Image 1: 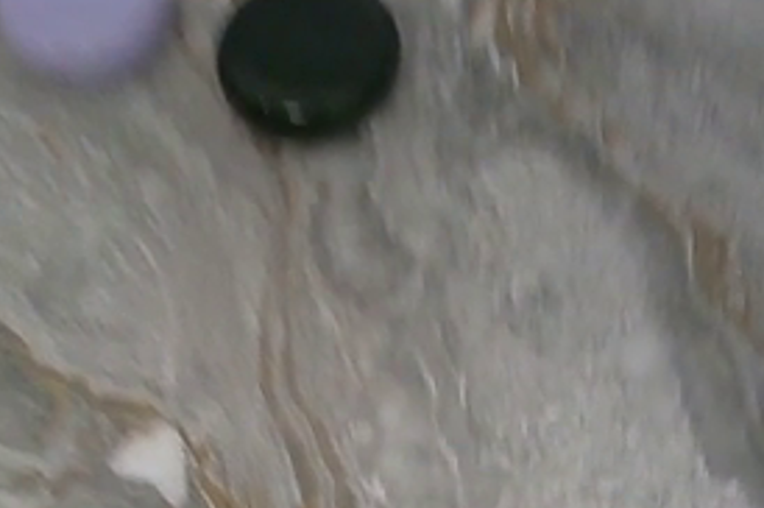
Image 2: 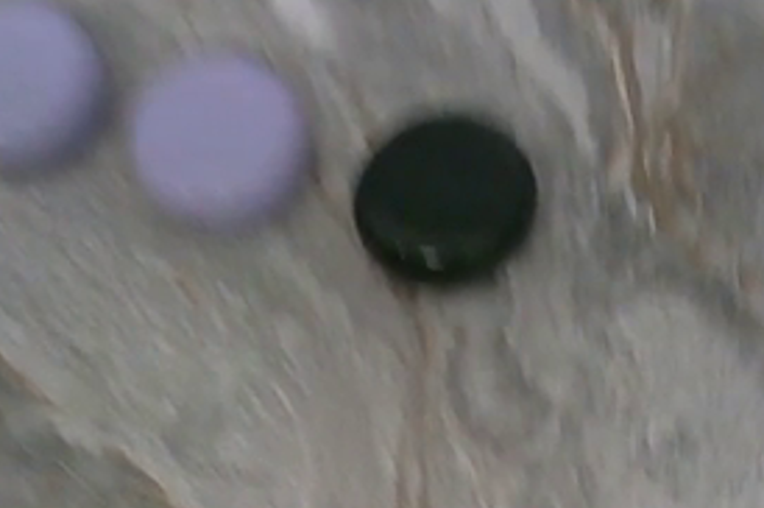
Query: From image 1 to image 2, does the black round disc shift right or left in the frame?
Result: Right
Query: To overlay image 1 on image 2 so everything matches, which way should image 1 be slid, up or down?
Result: Down
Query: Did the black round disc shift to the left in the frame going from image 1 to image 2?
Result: No
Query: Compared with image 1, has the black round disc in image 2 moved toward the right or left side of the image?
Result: Right
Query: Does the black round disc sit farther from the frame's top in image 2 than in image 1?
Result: Yes
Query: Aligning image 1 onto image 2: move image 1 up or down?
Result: Down
